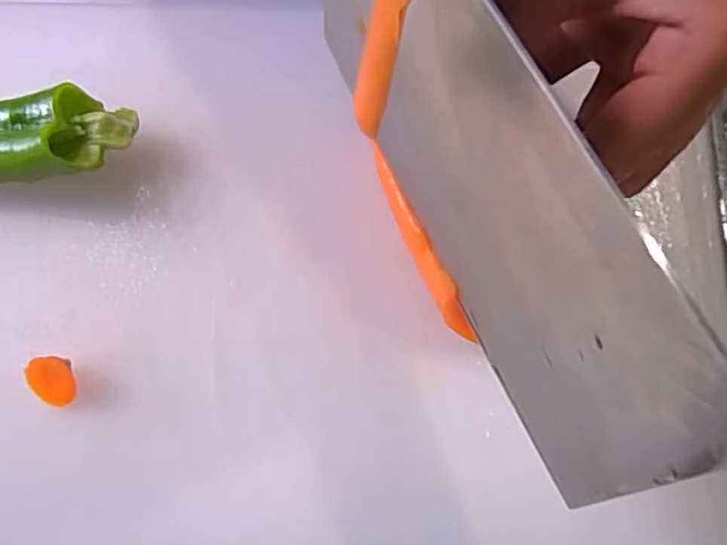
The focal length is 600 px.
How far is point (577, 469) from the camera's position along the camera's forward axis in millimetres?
156

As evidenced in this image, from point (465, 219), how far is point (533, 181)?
0.128 feet

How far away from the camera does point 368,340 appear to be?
0.708 ft

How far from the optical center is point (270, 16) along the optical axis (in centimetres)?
26.3

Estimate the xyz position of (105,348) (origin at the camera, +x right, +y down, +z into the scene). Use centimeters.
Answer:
(-9.5, 2.8, 20.9)

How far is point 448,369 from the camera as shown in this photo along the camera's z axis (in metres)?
0.212

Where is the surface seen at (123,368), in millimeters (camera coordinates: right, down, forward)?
(-87, 35, 207)

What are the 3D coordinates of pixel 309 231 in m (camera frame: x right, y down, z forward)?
(-0.021, -0.014, 0.228)

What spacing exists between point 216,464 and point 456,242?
0.354ft

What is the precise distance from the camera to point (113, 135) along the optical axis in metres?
0.224

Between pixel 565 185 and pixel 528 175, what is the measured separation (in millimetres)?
13

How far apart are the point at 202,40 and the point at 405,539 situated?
0.217 metres

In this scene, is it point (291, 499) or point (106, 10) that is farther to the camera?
point (106, 10)

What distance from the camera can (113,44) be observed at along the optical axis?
10.39 inches

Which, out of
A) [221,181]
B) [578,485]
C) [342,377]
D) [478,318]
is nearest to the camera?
[578,485]

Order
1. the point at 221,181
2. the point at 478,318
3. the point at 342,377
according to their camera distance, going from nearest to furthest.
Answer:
the point at 478,318 → the point at 342,377 → the point at 221,181

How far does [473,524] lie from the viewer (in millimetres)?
196

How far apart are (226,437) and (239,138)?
0.383 ft

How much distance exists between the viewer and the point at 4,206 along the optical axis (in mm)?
226

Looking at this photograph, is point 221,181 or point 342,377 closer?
point 342,377

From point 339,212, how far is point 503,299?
0.276ft

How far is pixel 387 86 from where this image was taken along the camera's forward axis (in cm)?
19.2
